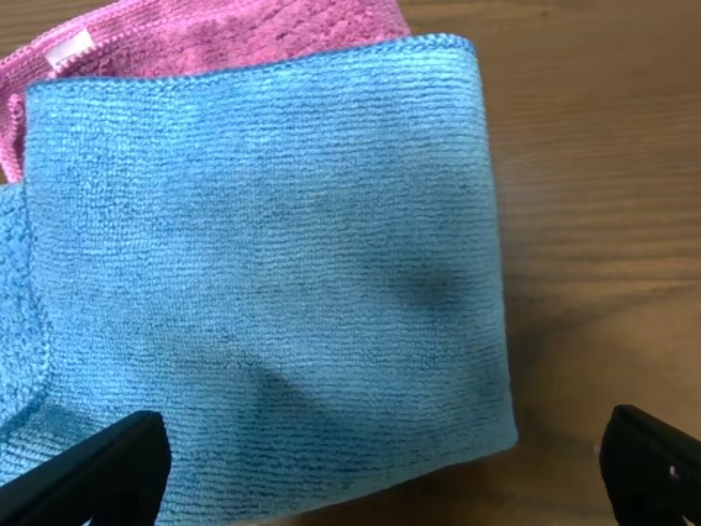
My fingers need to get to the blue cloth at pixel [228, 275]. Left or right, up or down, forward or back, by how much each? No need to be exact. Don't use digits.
Left: two inches / up: zero inches / forward: two inches
